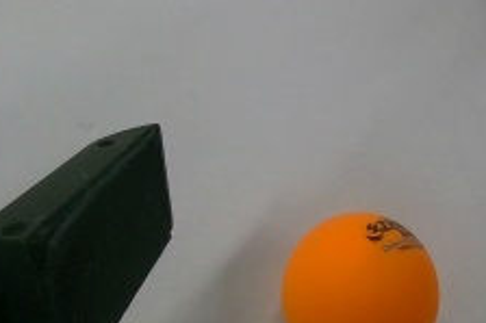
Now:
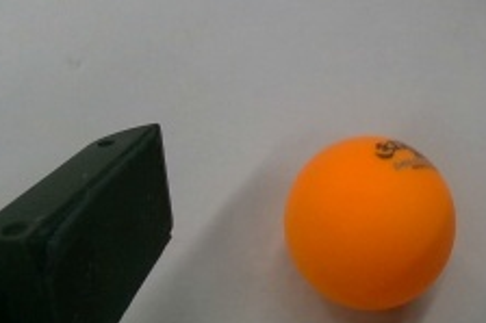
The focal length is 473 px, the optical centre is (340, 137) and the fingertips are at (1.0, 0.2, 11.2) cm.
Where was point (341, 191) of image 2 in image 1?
[334, 270]
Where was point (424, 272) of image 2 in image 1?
out of view
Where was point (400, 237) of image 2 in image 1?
[387, 314]
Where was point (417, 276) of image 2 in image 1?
out of view
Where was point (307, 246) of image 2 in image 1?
[301, 312]
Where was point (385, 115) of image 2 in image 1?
[376, 179]
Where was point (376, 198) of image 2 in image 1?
[366, 278]
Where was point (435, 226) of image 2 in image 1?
[420, 301]
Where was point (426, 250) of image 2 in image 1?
[412, 322]
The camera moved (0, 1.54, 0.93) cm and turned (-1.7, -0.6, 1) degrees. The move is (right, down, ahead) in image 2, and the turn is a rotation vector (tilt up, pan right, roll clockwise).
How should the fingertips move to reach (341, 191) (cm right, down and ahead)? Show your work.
In image 1: (334, 270)
Lens distortion: small
Corrected for the turn = (334, 270) rotated by (1.7, 0.6, -1) degrees = (341, 255)
Disparity in y = 255 - 191 = 64 px
Pixels from centre = 255 - 137 = 118 px
Depth = (focal length * move down - pixels from centre * move ahead) / disparity = (473 * 1.54 - 118 * 0.93) / 64 = (728.42 - 109.74) / 64 = 618.68 / 64 = 9.7 cm
Right of the camera = (x - centre x) * depth / focal length = (341 - 340) * 9.7 / 473 = 0.0 cm
Down from the camera = (y - centre y) * depth / focal length = (191 - 137) * 9.7 / 473 = 1.1 cm
From the fingertips = (right, down, depth) - fingertips = (0.0, 1.1, 9.7) - (1.0, 0.2, 11.2) = (-1.0, 0.9, -1.5) cm
If I closed now, would that point be between the fingertips? yes
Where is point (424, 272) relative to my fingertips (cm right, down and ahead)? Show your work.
In image 1: out of view, so can't triangulate
Estimated depth: about 10.0 cm
Right of the camera = (x - centre x) * depth / focal length = (424 - 340) * 10.0 / 473 = 1.8 cm
Down from the camera = (y - centre y) * depth / focal length = (272 - 137) * 10.0 / 473 = 2.9 cm
From the fingertips = (right, down, depth) - fingertips = (1.8, 2.9, 10.0) - (1.0, 0.2, 11.2) = (0.8, 2.7, -1.2) cm
If I closed now, would that point be between the fingertips? no
